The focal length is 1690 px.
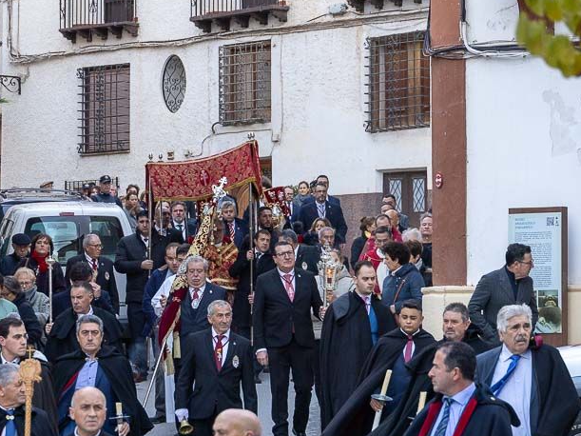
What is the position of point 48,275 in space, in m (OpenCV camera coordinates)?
(-2.63, 0.63, 18.34)

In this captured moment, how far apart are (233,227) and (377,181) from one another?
993 centimetres

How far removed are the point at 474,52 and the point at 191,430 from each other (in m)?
5.69

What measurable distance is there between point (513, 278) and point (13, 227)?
8629 mm

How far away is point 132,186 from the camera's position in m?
27.5

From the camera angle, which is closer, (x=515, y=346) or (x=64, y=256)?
(x=515, y=346)

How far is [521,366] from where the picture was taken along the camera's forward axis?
10.5 meters

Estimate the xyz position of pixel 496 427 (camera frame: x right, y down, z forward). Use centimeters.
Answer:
(109, 111, 896)

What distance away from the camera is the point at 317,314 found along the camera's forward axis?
16.7 m

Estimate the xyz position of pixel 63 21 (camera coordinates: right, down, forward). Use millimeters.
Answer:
(-4469, -3863, 33247)

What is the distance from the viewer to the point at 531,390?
10.4 m

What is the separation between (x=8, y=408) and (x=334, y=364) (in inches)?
223

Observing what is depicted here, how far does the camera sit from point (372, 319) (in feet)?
50.1

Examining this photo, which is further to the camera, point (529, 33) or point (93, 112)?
point (93, 112)

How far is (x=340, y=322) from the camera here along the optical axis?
15.2 meters

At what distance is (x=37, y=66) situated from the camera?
111ft

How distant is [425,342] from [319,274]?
6.42m

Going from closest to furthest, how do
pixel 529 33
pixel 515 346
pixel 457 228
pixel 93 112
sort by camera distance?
pixel 529 33 → pixel 515 346 → pixel 457 228 → pixel 93 112

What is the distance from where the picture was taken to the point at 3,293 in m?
15.3

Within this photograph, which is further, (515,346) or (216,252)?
(216,252)

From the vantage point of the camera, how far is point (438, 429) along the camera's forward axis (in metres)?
9.04

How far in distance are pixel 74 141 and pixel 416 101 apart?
8189 mm

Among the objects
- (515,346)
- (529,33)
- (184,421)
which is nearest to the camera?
(529,33)
